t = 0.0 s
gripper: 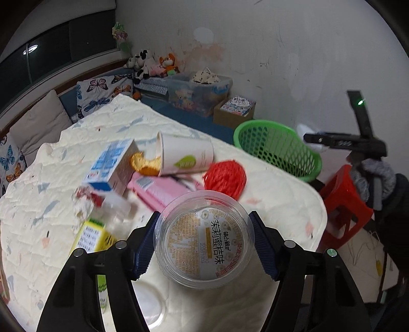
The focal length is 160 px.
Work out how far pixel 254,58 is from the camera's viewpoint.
Close to 78.9 centimeters.

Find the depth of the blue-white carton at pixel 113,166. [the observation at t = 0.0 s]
Its depth is about 20.8 centimeters.

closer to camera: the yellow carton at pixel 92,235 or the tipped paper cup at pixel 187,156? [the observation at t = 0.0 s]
The yellow carton, I think.

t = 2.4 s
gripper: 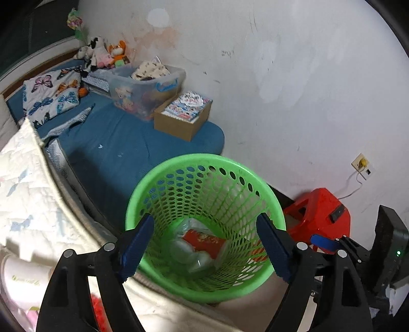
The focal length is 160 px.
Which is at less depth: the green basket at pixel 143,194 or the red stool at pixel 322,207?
The green basket is closer to the camera.

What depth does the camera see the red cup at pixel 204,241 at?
I'd say 37.7 centimeters.

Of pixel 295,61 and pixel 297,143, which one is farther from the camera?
The more distant is pixel 297,143.

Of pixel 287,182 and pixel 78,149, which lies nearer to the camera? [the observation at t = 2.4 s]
Looks like pixel 78,149.

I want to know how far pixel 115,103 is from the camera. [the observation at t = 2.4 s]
Maybe 81.6 centimeters.

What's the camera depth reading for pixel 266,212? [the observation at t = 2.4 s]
About 29.4 centimeters from the camera.

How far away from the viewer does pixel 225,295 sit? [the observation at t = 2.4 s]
It's roughly 16.5 centimeters from the lens.

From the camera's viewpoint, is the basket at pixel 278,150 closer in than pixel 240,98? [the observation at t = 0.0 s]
Yep.

